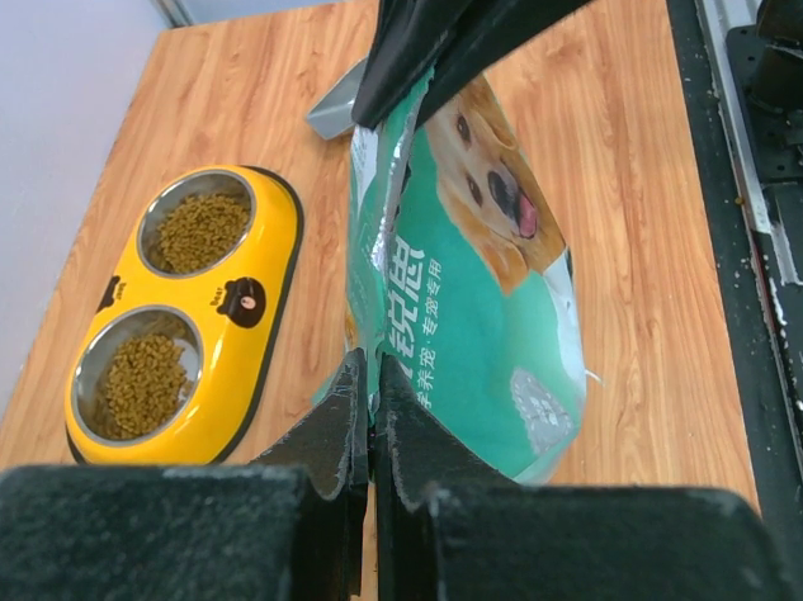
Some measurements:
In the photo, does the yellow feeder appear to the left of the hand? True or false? True.
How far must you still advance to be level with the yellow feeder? ~0.243 m.
